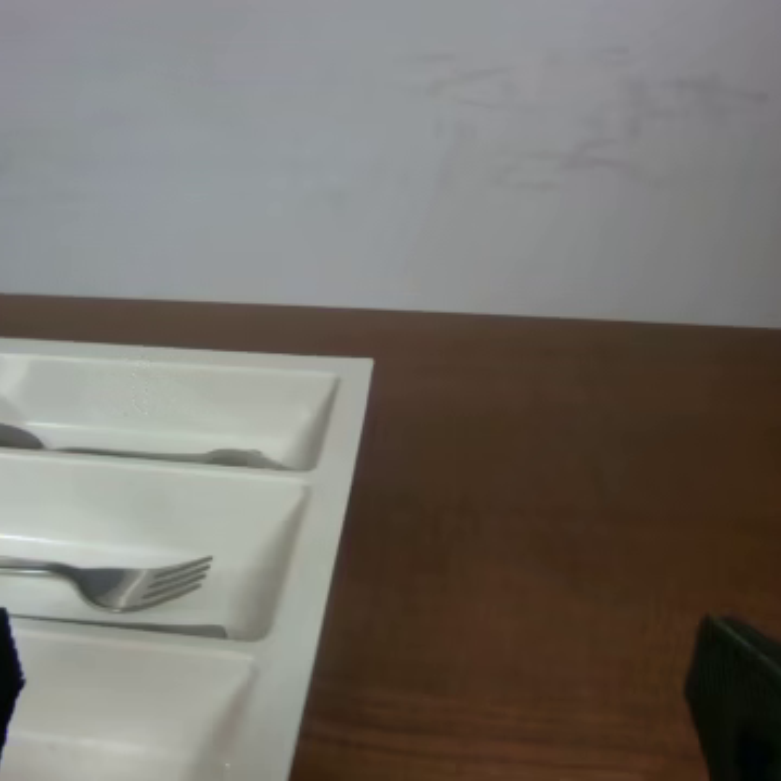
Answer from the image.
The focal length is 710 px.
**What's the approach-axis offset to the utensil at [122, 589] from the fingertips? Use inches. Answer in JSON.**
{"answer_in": 7.4}

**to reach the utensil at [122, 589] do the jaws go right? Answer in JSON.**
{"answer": false}

